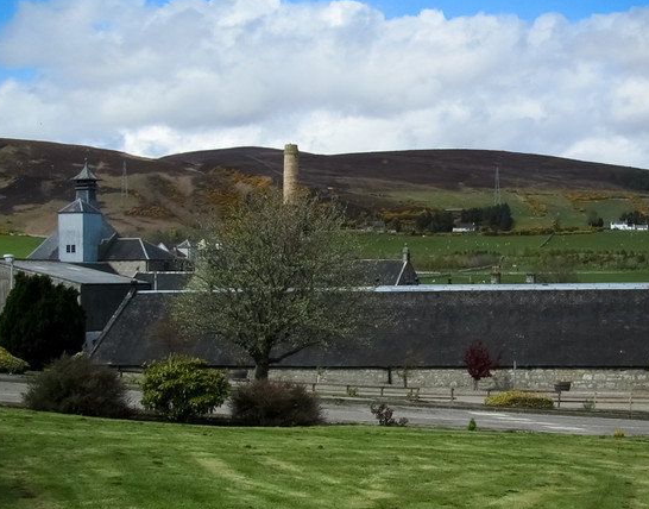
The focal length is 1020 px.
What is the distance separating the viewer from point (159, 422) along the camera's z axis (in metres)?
26.0

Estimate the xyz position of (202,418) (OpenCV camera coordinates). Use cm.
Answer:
(-339, 455, 2834)

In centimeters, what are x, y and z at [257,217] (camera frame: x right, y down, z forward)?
(-240, -134, 3644)

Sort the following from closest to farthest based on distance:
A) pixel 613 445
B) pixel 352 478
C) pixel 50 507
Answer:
pixel 50 507 → pixel 352 478 → pixel 613 445

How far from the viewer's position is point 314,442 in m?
20.5

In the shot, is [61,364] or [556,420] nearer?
[61,364]

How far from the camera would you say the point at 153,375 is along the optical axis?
27767 millimetres

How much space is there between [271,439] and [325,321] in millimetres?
13281

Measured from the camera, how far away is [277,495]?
14151 mm

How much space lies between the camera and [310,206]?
40813mm

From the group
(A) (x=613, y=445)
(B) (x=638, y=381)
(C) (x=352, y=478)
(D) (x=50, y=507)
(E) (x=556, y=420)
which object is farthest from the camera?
(B) (x=638, y=381)

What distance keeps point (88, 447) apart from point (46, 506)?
4602 mm

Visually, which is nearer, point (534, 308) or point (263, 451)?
point (263, 451)

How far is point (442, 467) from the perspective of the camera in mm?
17582

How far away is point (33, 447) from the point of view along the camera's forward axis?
1669cm

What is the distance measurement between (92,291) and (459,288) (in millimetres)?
21563

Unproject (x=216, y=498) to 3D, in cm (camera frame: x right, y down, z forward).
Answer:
(-143, 325, 1355)

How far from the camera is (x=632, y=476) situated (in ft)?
59.3

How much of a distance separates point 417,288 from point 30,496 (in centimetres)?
3941

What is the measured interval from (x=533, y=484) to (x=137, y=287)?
48358 millimetres

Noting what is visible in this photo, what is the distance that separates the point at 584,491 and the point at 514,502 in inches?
73.7

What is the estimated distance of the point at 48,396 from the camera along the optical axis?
26.3m

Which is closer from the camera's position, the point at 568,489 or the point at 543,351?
the point at 568,489
